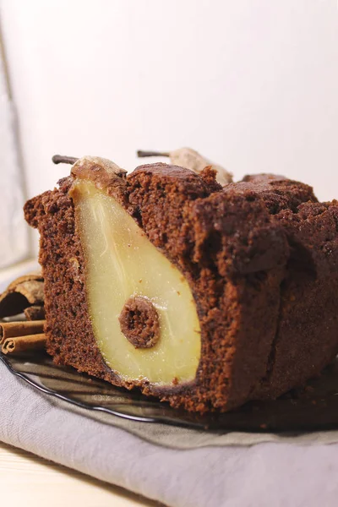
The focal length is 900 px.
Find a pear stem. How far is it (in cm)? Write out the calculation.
Position in the image: (152, 153)
Edge pixels: (137, 153), (169, 154)
Apparent size = √((169 − 137)² + (154 − 153)²) = 32 px
Physical size ≈ 1.8 cm
Depth = focal length × physical size ÷ apparent size = 900 × 1.8 ÷ 32 = 50.6 cm
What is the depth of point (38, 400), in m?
0.387
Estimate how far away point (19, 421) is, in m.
0.375
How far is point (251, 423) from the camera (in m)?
0.363
